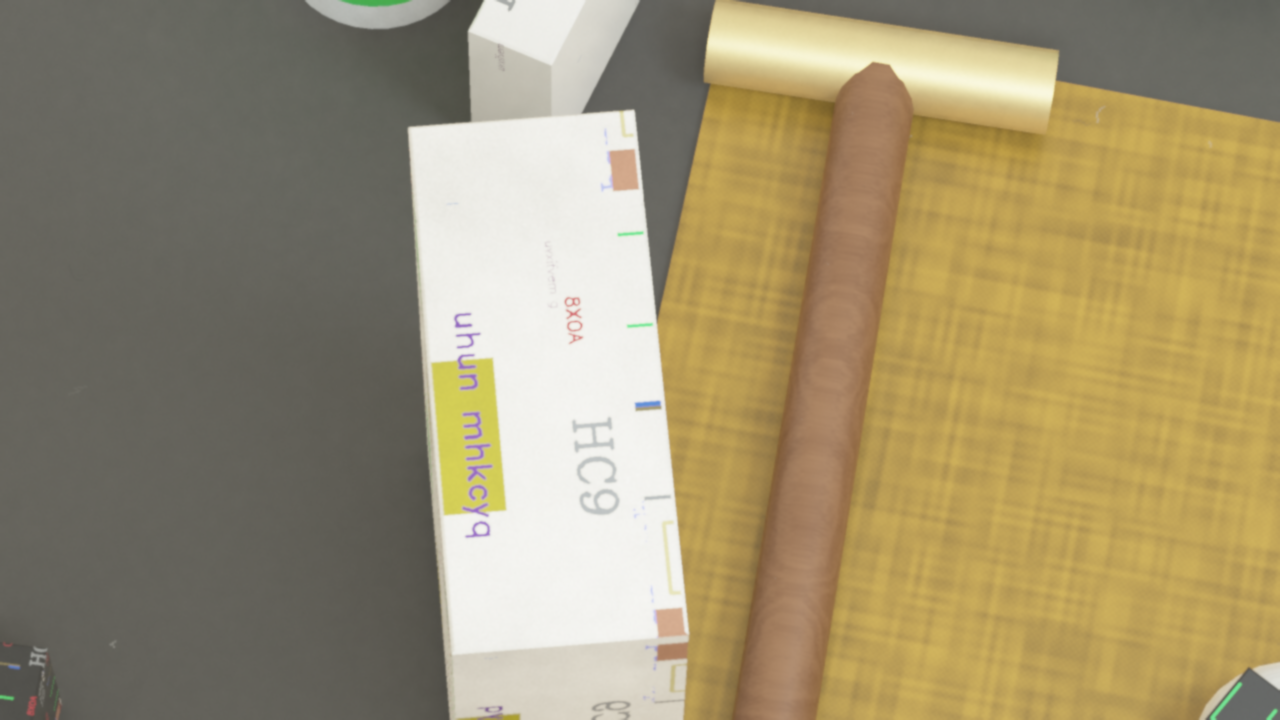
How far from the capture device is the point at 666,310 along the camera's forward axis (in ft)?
5.11

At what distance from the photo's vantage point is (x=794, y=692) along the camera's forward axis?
1479mm

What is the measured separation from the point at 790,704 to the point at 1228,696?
190 millimetres

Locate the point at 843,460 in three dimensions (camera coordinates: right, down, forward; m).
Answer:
(0.062, 0.031, 1.512)

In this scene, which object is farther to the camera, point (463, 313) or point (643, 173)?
point (643, 173)

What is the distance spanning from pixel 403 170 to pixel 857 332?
0.16 m

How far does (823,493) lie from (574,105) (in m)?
0.16

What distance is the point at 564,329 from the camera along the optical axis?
1.31 m

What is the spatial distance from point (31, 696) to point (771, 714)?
219 millimetres

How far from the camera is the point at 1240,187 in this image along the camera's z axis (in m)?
1.58

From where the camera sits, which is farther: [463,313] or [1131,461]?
[1131,461]

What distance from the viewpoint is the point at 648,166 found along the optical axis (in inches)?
62.20

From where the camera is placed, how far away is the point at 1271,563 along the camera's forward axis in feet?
5.00

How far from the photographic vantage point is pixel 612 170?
1.33 m

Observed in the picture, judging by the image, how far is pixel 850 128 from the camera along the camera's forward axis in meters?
1.56

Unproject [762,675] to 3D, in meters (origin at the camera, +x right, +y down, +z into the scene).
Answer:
(0.037, 0.094, 1.481)

